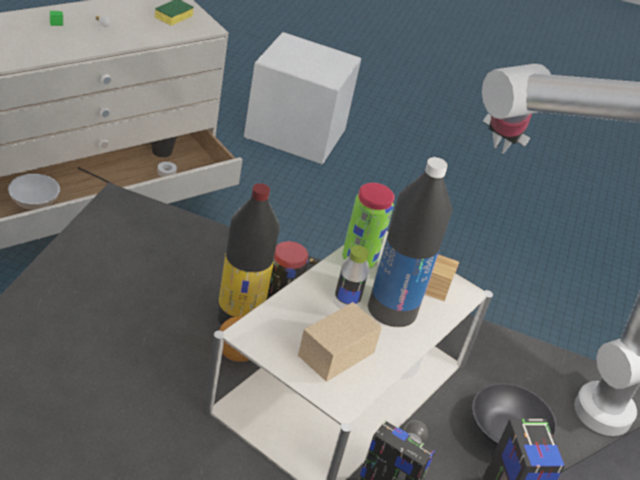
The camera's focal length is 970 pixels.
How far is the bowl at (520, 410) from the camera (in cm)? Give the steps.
Actual size ~ 14.1 cm
Edge pixels: (474, 416), (549, 407)
Size in pixels = sqrt((549 - 474)**2 + (416 - 407)**2) = 76 px
Distance from the camera = focal length * actual size / size in pixels = 970 * 14.1 / 76 = 180.0 cm
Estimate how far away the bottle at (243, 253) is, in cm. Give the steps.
Actual size ~ 8.6 cm
Edge pixels: (226, 251), (273, 258)
Size in pixels = sqrt((273 - 226)**2 + (258 - 251)**2) = 48 px
Distance from the camera = focal length * actual size / size in pixels = 970 * 8.6 / 48 = 173.8 cm
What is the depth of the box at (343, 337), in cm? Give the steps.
Actual size ~ 12.7 cm
Edge pixels: (305, 361), (373, 320)
Size in pixels = sqrt((373 - 305)**2 + (361 - 320)**2) = 79 px
Distance from the camera = focal length * actual size / size in pixels = 970 * 12.7 / 79 = 155.9 cm
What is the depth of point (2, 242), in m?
2.635
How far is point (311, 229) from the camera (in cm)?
313.8
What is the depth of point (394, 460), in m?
1.480
